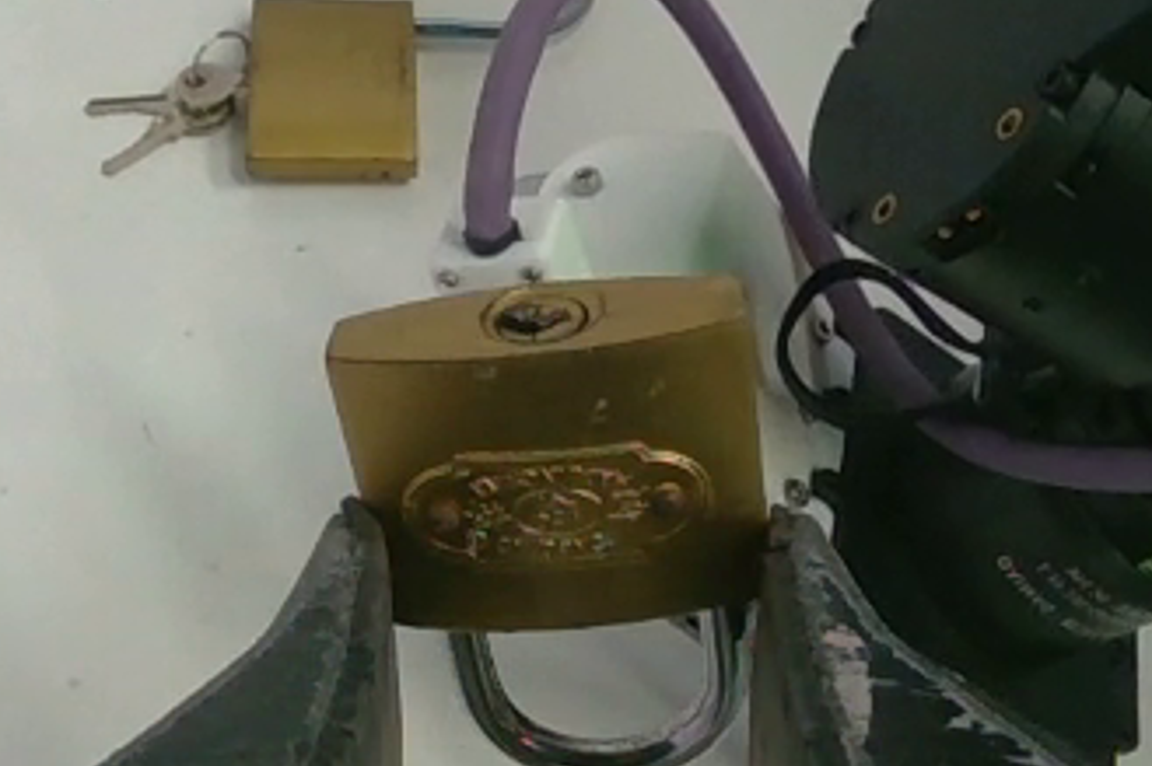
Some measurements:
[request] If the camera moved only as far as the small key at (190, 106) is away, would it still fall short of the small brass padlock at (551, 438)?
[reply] no
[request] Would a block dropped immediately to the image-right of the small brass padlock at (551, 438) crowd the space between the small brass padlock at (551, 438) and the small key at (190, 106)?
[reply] no
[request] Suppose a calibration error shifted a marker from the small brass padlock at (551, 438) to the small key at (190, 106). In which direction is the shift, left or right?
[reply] left
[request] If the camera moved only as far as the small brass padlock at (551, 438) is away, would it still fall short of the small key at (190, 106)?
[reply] yes
